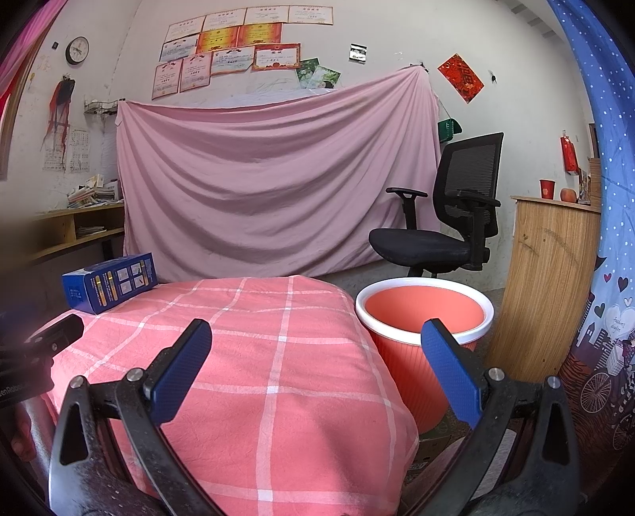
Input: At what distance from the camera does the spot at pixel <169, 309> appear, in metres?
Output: about 0.352 m
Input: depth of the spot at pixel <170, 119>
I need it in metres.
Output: about 1.031 m
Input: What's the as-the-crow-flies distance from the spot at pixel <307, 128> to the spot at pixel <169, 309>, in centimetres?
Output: about 110.2 cm
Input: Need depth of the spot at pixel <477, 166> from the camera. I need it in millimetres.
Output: about 847 mm
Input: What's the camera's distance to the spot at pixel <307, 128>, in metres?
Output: about 1.145 m
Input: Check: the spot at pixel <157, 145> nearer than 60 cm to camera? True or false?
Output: false
